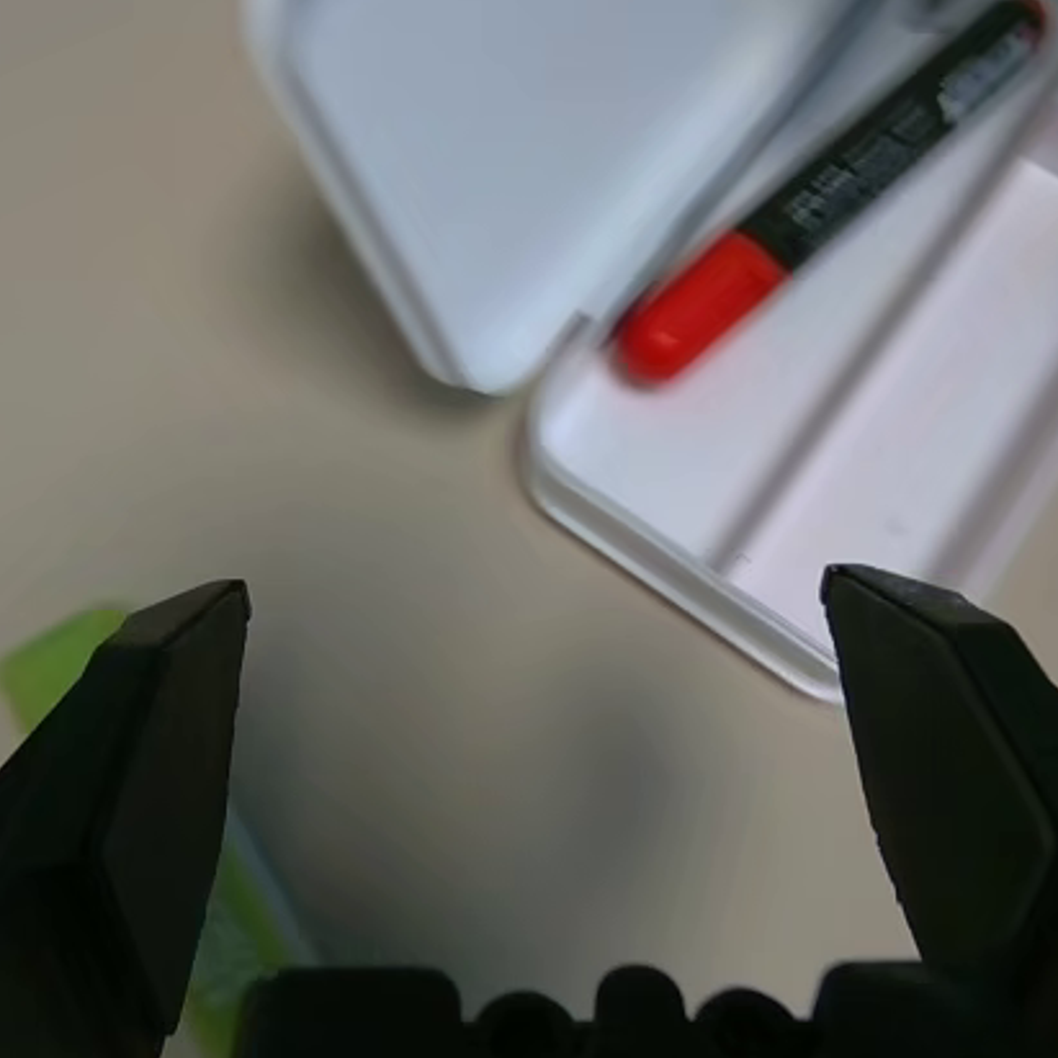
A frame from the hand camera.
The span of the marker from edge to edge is 1.4 cm.
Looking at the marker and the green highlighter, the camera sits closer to the green highlighter.
